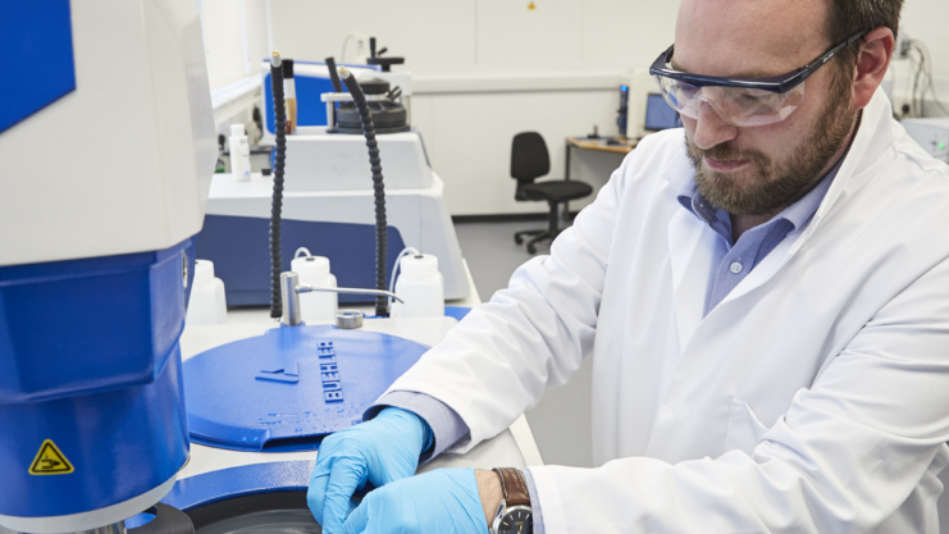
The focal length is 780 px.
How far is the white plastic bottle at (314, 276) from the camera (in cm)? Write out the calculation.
Opposite edges: (304, 247), (322, 323)
Real span ≈ 13.6 cm
Span in the image = √((322 - 304)² + (323 - 247)²) = 78 px
Distance = focal length · real span / span in the image = 780 · 13.6 / 78 = 136.0 cm
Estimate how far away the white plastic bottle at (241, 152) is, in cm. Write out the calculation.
Opposite edges: (237, 123), (240, 181)
Real span ≈ 13.9 cm
Span in the image = √((240 - 237)² + (181 - 123)²) = 58 px
Distance = focal length · real span / span in the image = 780 · 13.9 / 58 = 186.9 cm
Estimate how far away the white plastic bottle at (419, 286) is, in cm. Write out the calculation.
Opposite edges: (411, 247), (411, 317)
Real span ≈ 12.1 cm
Span in the image = 317 - 247 = 70 px
Distance = focal length · real span / span in the image = 780 · 12.1 / 70 = 134.8 cm
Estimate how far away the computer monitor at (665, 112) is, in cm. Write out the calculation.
Opposite edges: (657, 92), (657, 131)
Real span ≈ 28.7 cm
Span in the image = 131 - 92 = 39 px
Distance = focal length · real span / span in the image = 780 · 28.7 / 39 = 574.0 cm
